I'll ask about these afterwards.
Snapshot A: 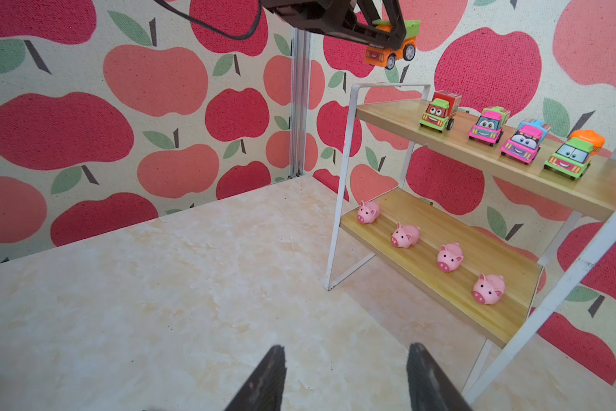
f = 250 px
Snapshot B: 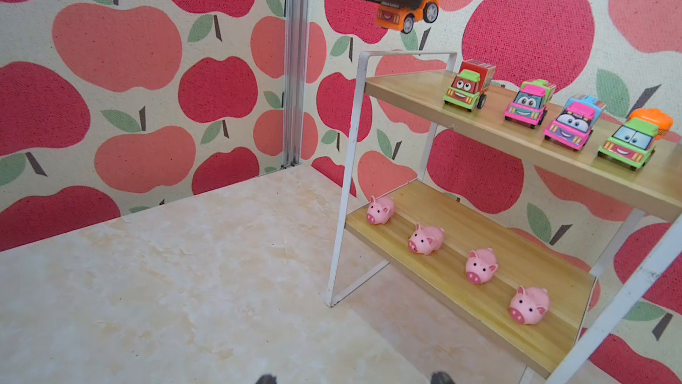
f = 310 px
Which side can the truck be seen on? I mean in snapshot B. right
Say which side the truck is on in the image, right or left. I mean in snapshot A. right
